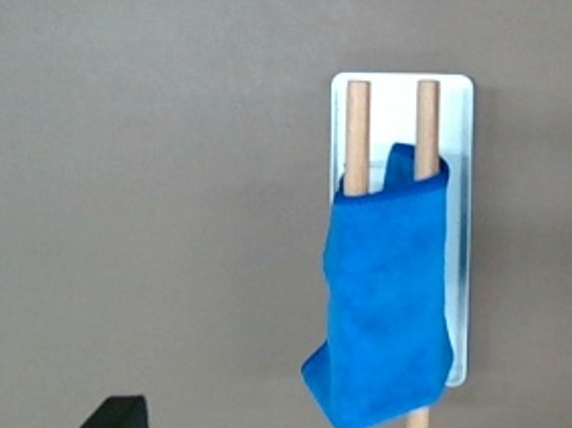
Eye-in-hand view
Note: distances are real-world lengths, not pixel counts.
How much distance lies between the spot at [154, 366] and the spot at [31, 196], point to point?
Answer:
16.7 cm
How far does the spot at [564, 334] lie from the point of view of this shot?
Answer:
59.1 cm
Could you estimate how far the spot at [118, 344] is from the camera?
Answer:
67.2 cm
